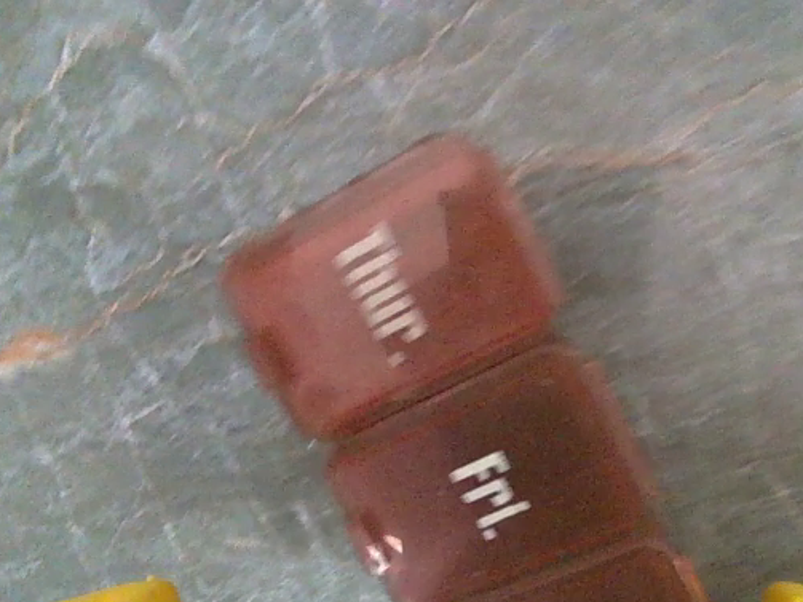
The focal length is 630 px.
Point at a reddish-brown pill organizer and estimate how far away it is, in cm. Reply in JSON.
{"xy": [395, 307], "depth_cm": 8.0}
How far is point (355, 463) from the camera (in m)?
0.087
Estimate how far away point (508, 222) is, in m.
0.077
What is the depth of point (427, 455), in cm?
8.5
